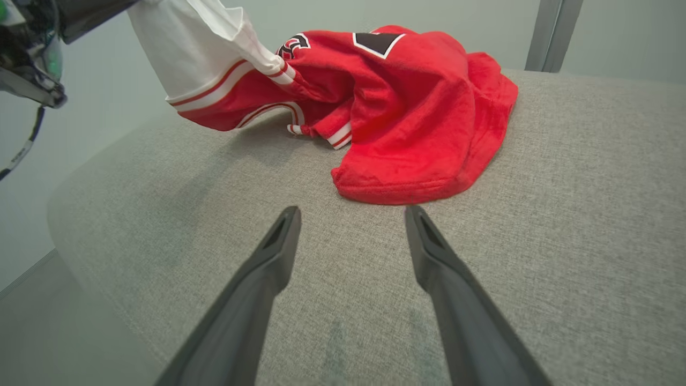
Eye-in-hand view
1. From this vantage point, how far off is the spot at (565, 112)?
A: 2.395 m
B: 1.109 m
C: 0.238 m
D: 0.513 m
C: 0.238 m
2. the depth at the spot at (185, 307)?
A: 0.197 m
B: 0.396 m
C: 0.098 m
A: 0.197 m
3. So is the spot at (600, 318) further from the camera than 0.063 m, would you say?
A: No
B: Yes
B: Yes
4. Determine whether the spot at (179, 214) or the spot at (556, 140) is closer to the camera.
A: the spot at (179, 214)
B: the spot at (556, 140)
B: the spot at (556, 140)
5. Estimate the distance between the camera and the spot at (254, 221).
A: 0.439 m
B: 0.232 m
B: 0.232 m
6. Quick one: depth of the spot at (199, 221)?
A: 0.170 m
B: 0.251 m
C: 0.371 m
B: 0.251 m
